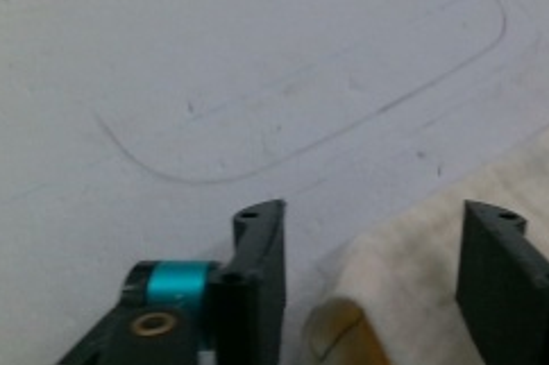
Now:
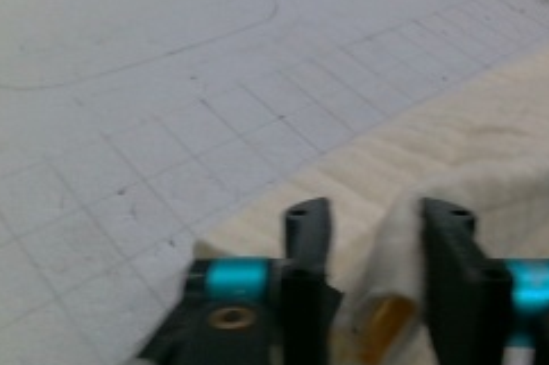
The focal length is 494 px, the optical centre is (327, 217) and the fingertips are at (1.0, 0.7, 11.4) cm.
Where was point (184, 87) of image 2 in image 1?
[413, 172]
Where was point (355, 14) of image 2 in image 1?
out of view
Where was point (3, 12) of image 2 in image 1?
[160, 43]
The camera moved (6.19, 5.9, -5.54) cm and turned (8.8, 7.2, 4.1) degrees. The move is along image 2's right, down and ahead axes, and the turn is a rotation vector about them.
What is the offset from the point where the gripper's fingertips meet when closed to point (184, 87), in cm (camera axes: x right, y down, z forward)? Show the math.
Same point in image 1: (413, 172)
Lens distortion: small
Corrected for the turn = (413, 172) rotated by (-8.8, -7.2, -4.1) degrees = (349, 244)
Parallax in x = 349 - 184 = 165 px
Pixels from centre = 349 - 327 = 22 px
Depth = (focal length · move right - pixels from centre · move ahead) / parallax = (494 · 6.19 - 22 · (-5.54)) / 165 = (3057.86 - (-121.88)) / 165 = 3179.74 / 165 = 19.3 cm
Right of the camera = (x - centre x) · depth / focal length = (184 - 327) · 19.3 / 494 = -5.6 cm
Down from the camera = (y - centre y) · depth / focal length = (87 - 217) · 19.3 / 494 = -5.1 cm
Offset = (right, down, depth) - fingertips = (-5.6, -5.1, 19.3) - (1.0, 0.7, 11.4) = (-6.6, -5.8, 7.9) cm
If I closed now, would that point be between the fingertips? no
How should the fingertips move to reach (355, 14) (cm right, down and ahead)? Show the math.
Same point in image 1: out of view, so can't triangulate
Depth by eye ≈ 25.7 cm
Right of the camera = (x - centre x) · depth / focal length = (355 - 327) · 25.7 / 494 = 1.5 cm
Down from the camera = (y - centre y) · depth / focal length = (14 - 217) · 25.7 / 494 = -10.6 cm
Offset = (right, down, depth) - fingertips = (1.5, -10.6, 25.7) - (1.0, 0.7, 11.4) = (0.5, -11.3, 14.3) cm
If I closed now, would that point be between the fingertips? no
